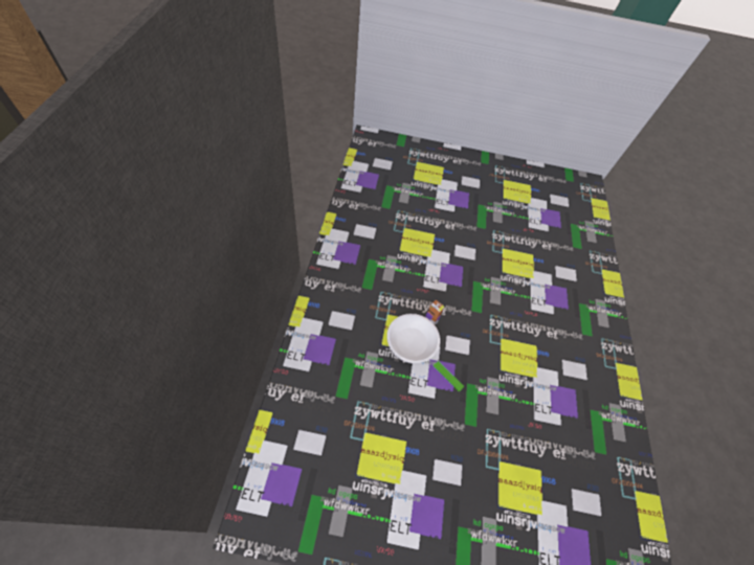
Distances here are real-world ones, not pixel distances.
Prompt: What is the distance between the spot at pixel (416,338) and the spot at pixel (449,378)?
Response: 11 centimetres

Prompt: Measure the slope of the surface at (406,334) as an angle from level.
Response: 1°

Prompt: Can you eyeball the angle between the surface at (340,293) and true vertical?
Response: 90°

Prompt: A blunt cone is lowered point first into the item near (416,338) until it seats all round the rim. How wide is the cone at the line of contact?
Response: 10 centimetres

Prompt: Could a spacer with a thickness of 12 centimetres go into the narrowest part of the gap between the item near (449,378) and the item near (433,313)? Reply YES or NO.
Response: NO

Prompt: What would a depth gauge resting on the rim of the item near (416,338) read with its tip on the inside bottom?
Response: 2 centimetres

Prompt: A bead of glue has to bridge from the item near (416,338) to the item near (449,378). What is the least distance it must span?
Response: 2 centimetres

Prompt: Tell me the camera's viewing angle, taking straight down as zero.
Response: 33°

